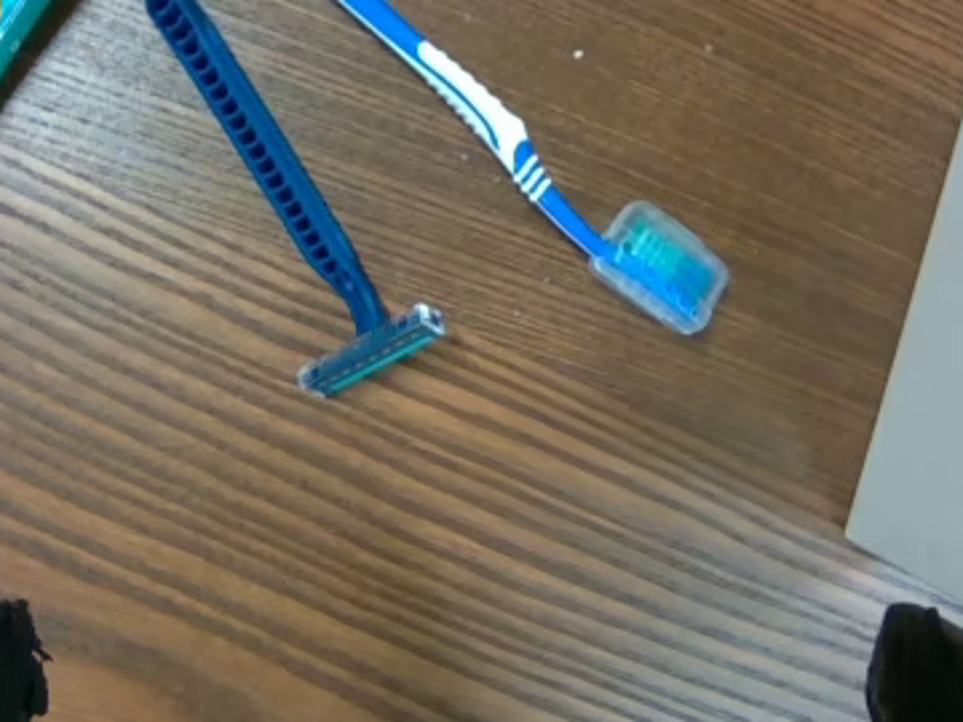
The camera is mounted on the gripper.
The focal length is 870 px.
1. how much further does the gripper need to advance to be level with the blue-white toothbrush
Roughly 15.5cm.
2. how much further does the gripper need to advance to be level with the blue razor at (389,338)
Roughly 13.6cm.
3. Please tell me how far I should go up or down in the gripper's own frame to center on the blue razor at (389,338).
The gripper should go 2.9cm down.
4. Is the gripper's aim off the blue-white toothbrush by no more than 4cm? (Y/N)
N
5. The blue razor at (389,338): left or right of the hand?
Pretty sure it's left.
